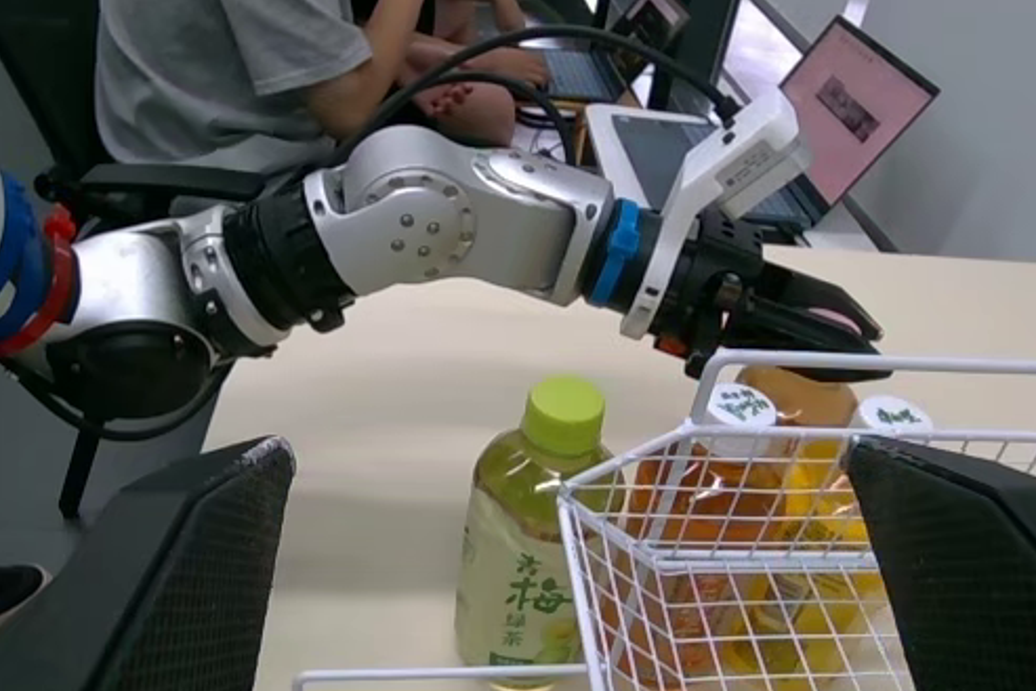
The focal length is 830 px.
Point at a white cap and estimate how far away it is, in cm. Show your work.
Pixel: (744, 408)
Edges: (740, 385), (740, 458)
Span in pixels = 458 - 385 = 73 px
True span ≈ 2.9 cm
Depth = focal length × true span / span in pixels = 830 × 2.9 / 73 = 33.0 cm
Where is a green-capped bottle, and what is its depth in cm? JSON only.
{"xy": [515, 593], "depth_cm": 34.7}
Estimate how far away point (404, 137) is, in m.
0.35
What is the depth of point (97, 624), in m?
0.06
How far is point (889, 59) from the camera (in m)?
1.20
